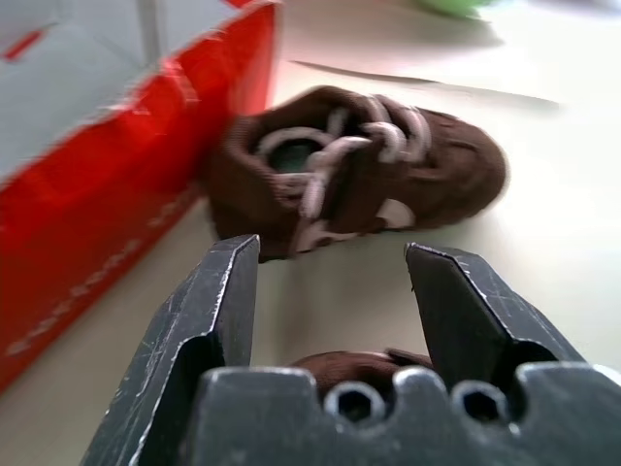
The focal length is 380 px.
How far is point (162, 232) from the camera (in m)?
0.156
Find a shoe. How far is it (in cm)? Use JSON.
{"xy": [337, 164], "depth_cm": 13.1}
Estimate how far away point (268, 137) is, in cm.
14.7
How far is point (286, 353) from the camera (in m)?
0.138
